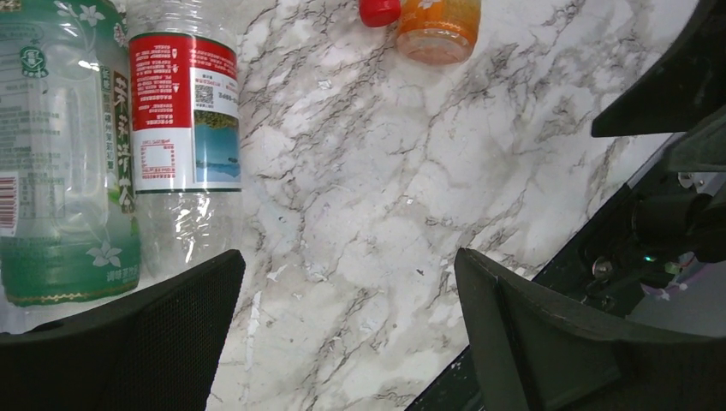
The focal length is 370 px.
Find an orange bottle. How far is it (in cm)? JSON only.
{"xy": [437, 36], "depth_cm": 27.9}
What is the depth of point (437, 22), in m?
0.273
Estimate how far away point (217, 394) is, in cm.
28.1
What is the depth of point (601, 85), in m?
0.416
